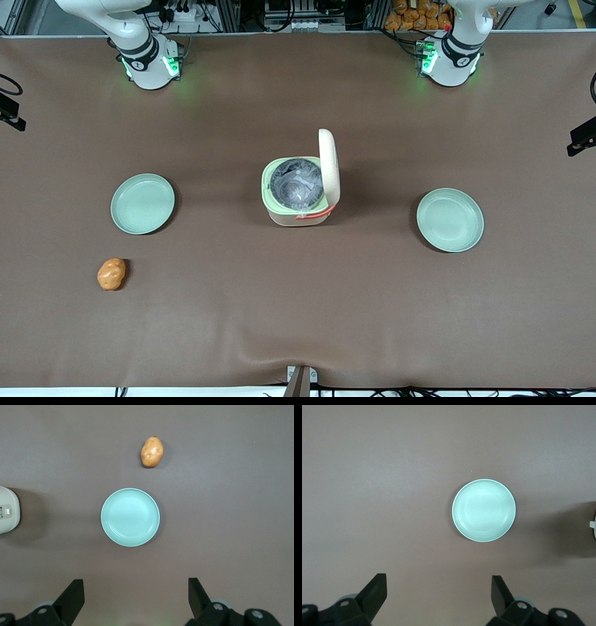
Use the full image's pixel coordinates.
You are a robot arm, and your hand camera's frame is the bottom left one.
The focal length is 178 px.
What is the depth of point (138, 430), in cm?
57.5
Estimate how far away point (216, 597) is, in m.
0.648
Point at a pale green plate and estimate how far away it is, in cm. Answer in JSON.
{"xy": [130, 517], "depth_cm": 60.7}
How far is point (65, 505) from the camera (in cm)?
61.7
